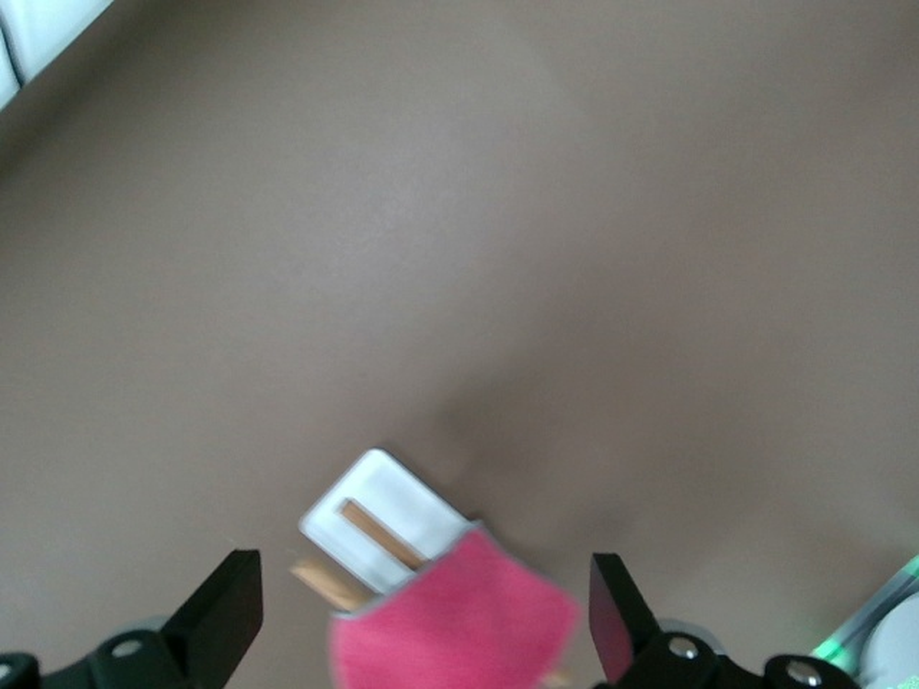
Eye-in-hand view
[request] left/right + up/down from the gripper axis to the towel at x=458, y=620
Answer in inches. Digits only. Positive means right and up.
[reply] (0.2, -6.8)
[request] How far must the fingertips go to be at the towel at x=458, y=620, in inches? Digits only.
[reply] 12.1
